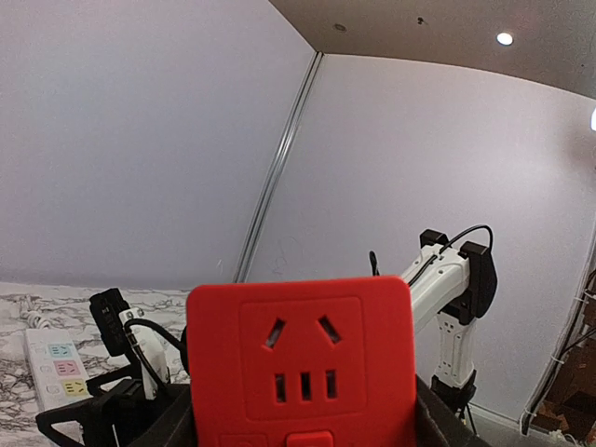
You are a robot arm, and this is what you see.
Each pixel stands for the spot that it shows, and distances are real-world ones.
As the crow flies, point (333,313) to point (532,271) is 82.7 centimetres.
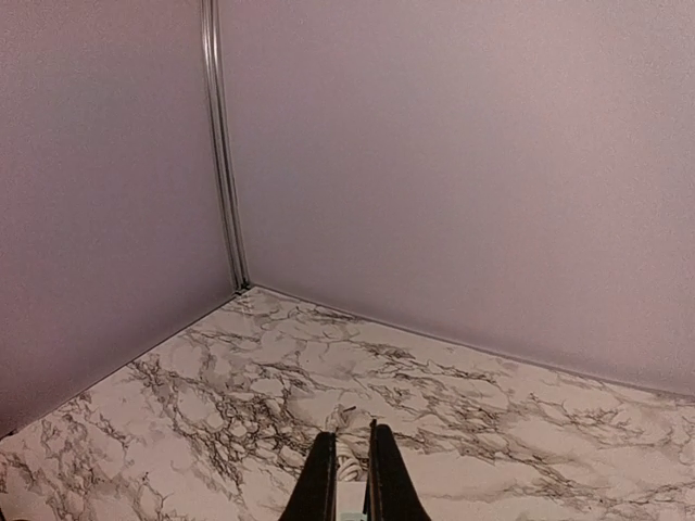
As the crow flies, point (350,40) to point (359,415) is 59.6 centimetres.
